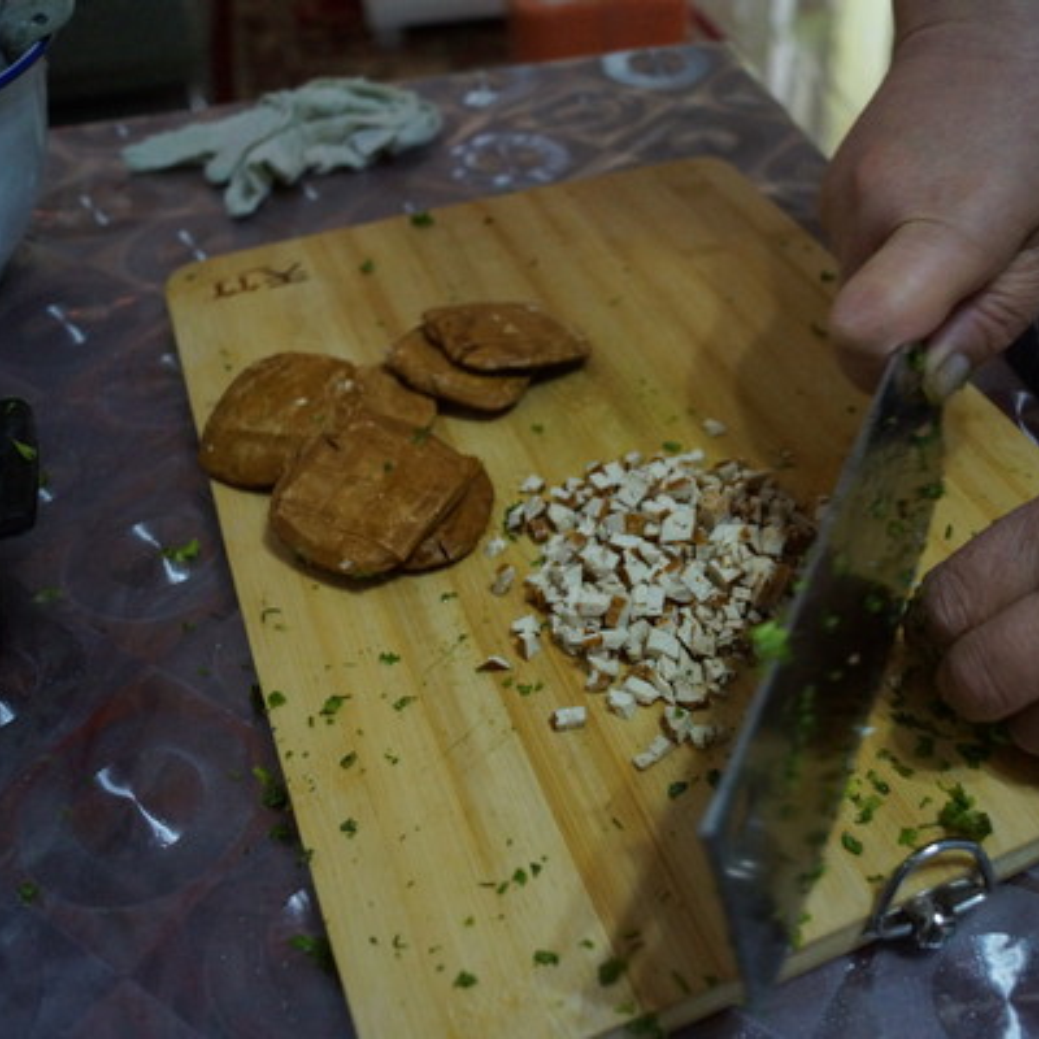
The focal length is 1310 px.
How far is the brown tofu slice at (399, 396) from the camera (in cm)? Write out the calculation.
Endpoints: (357, 373), (434, 423)
Physical size ≈ 3.7 cm
Size in pixels = √((434 - 357)² + (423 - 373)²) = 92 px
Distance from the camera = focal length × physical size / size in pixels = 1310 × 3.7 / 92 = 52.7 cm
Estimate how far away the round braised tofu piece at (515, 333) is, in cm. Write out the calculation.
Endpoints: (427, 337), (581, 337)
Physical size ≈ 6.4 cm
Size in pixels = 581 - 427 = 154 px
Distance from the camera = focal length × physical size / size in pixels = 1310 × 6.4 / 154 = 54.4 cm
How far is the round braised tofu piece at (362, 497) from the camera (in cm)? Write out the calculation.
Endpoints: (424, 431), (309, 567)
Physical size ≈ 6.5 cm
Size in pixels = √((424 - 309)² + (567 - 431)²) = 178 px
Distance from the camera = focal length × physical size / size in pixels = 1310 × 6.5 / 178 = 47.8 cm
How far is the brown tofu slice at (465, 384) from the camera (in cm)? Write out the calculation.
Endpoints: (391, 348), (516, 404)
Physical size ≈ 5.6 cm
Size in pixels = √((516 - 391)² + (404 - 348)²) = 137 px
Distance from the camera = focal length × physical size / size in pixels = 1310 × 5.6 / 137 = 53.5 cm
